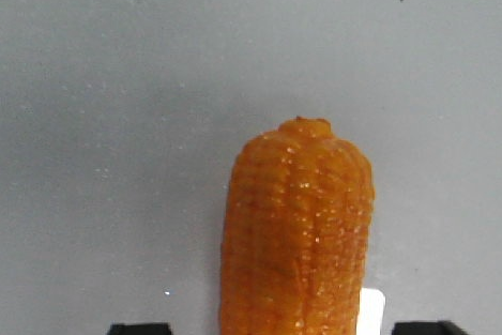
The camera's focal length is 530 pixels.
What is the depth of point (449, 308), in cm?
21.0
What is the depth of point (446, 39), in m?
0.197
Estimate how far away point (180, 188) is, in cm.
19.8
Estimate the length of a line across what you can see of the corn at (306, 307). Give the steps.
Real span ≈ 4.5 cm
Endpoints: (221, 297), (357, 313)
Span in pixels = √((357 - 221)² + (313 - 297)²) = 137 px
